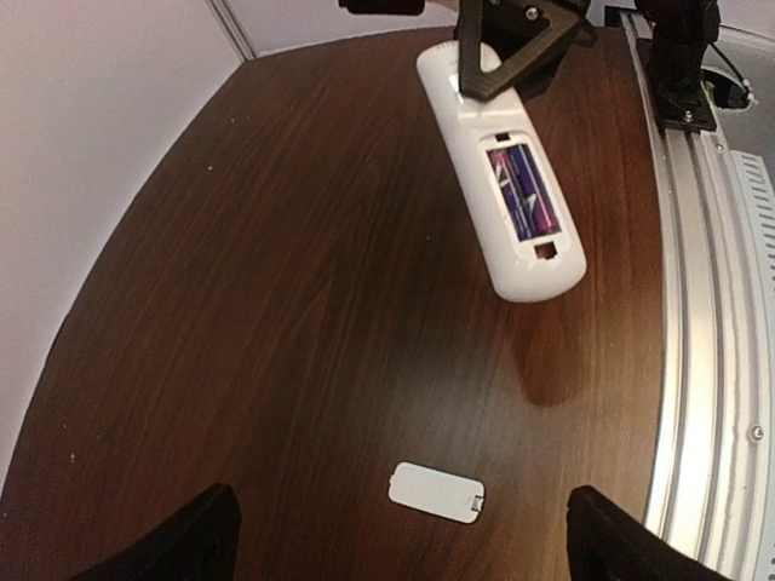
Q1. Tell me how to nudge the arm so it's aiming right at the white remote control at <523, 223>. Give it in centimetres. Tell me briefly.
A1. Go 5.3 cm right and 4.8 cm up.

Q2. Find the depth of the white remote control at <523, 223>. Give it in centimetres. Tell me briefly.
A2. That's 17.0 cm.

